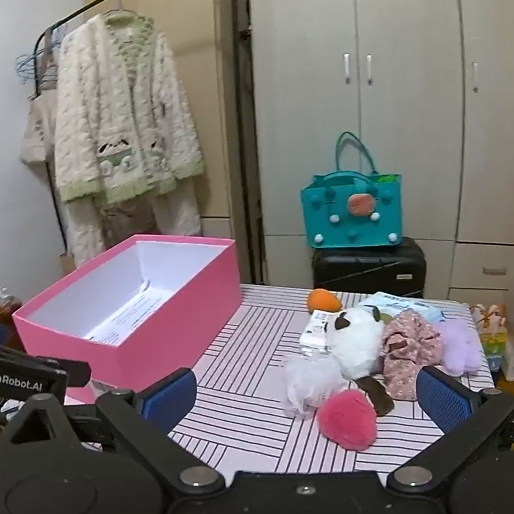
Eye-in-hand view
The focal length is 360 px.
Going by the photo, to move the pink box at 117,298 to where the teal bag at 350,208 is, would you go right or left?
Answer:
right
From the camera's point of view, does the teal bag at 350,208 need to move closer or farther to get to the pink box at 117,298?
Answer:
closer
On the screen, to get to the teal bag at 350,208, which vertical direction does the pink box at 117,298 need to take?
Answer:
up
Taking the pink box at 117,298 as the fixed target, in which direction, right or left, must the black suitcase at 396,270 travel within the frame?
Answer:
left
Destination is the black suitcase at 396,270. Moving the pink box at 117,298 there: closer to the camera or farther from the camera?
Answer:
farther
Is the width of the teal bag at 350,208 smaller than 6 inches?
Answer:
nope
